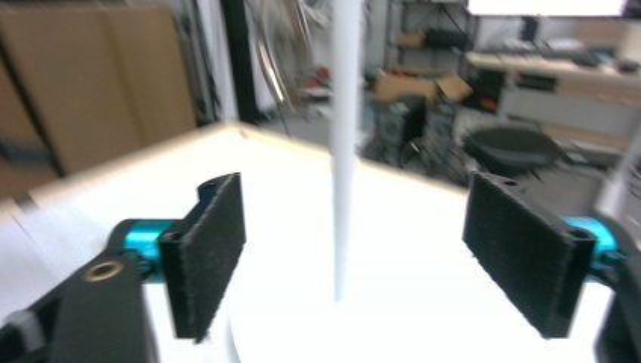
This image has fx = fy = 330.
How far away does the spot at (133,126) sit from the point where this was shot?
(1) 1.7 metres
(2) 2.8 metres
(3) 7.4 metres
(4) 4.6 metres
Answer: (1) 1.7 metres
Estimate the true distance between the spot at (585,223) and the spot at (605,23).
(1) 4.5 metres
(2) 2.5 metres
(3) 8.0 metres
Answer: (2) 2.5 metres
Which of the two, the spot at (349,341) or the spot at (585,223), is further from the camera?
(1) the spot at (585,223)
(2) the spot at (349,341)
Answer: (2) the spot at (349,341)
